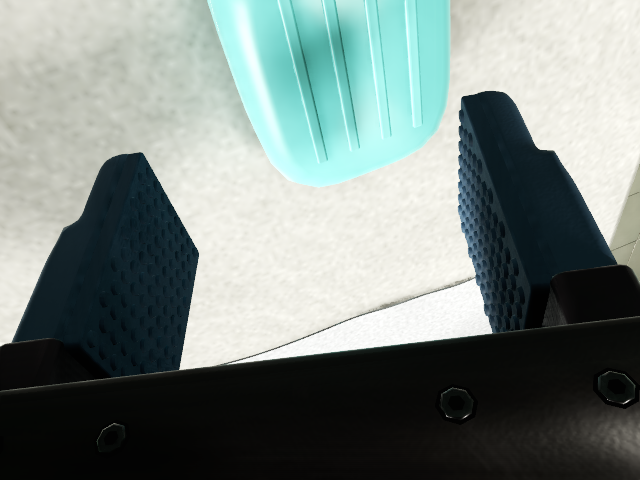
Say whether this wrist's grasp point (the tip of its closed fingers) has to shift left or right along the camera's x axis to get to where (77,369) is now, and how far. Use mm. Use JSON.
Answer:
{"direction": "left", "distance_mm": 40}

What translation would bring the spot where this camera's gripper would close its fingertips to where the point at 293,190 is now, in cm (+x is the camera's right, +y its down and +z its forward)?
(-1.0, -0.9, 11.3)

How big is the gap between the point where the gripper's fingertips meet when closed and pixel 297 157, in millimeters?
47

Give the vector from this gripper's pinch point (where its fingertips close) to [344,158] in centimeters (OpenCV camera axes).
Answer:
(1.1, -1.5, 5.2)

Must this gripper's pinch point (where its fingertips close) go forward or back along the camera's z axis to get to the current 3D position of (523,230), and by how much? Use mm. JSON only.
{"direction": "back", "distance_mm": 46}

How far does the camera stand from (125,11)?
0.17 metres

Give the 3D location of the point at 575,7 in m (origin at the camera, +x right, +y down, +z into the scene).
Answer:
(0.111, -0.101, 0.226)

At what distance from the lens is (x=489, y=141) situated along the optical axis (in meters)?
0.10

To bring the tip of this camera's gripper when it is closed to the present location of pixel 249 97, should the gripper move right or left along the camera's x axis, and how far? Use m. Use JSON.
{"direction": "left", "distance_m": 0.020}

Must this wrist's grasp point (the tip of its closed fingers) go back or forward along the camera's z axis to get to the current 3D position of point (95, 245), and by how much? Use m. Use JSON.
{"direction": "back", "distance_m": 0.029}

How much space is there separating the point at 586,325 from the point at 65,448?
0.222 feet

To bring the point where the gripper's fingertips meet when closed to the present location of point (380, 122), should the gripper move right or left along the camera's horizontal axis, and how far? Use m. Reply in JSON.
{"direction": "right", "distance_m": 0.022}

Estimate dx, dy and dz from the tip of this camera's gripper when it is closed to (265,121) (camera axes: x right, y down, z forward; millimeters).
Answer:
(-15, -24, 35)

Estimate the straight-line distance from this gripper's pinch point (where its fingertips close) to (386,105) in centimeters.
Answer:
5.7

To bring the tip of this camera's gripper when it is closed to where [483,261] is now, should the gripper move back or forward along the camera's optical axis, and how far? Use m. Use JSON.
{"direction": "back", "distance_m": 0.020}

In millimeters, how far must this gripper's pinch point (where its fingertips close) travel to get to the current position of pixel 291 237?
135

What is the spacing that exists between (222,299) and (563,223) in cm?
21.8

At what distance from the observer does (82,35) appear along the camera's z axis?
0.17 m

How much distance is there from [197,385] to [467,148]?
7.6 centimetres

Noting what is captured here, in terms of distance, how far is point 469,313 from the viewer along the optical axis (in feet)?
1.23
